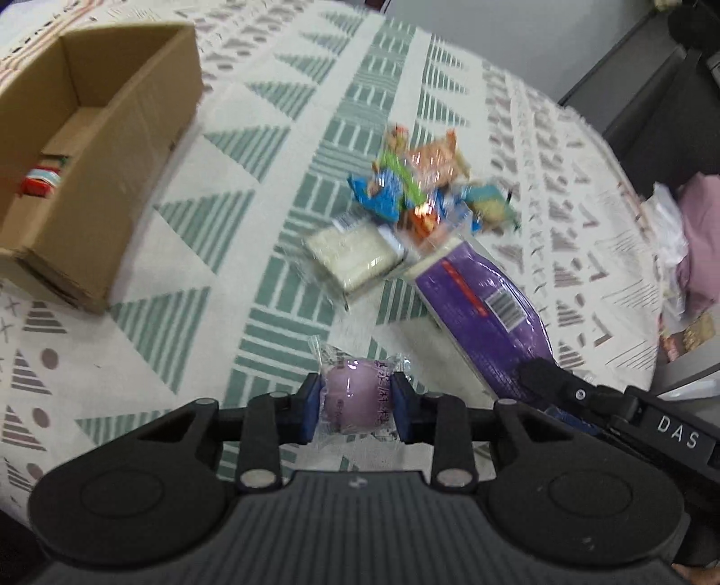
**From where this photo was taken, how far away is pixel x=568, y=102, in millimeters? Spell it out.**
one thousand one hundred twenty-seven millimetres

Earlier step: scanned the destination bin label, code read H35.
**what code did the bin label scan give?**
H35

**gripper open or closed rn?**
closed on a wrapped item

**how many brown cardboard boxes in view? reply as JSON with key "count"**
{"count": 1}

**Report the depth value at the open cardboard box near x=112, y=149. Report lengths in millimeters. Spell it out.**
one hundred twenty-eight millimetres

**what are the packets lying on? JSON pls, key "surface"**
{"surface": "white cloth with green and grey geometric patterns"}

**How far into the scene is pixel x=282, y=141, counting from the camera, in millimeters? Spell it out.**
two hundred fifty-eight millimetres

